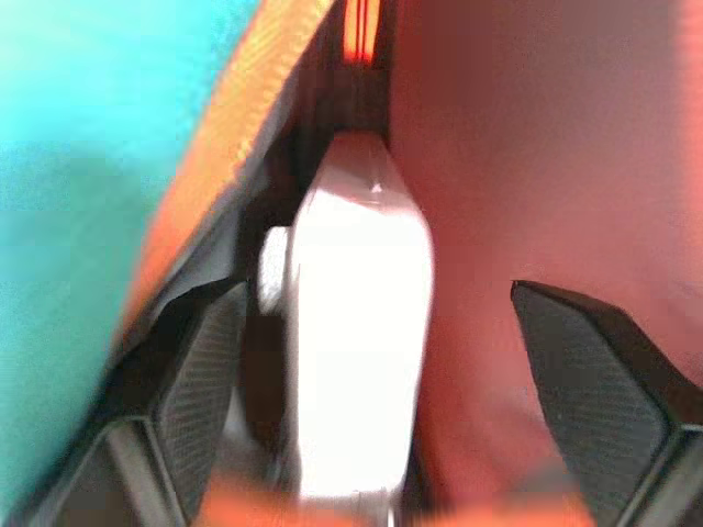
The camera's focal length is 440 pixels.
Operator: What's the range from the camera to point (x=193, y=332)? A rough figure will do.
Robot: ~3in
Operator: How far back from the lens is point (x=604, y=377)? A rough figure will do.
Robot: ~3in
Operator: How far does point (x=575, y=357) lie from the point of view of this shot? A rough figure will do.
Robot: ~3in
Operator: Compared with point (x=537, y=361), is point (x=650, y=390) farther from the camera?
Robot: nope
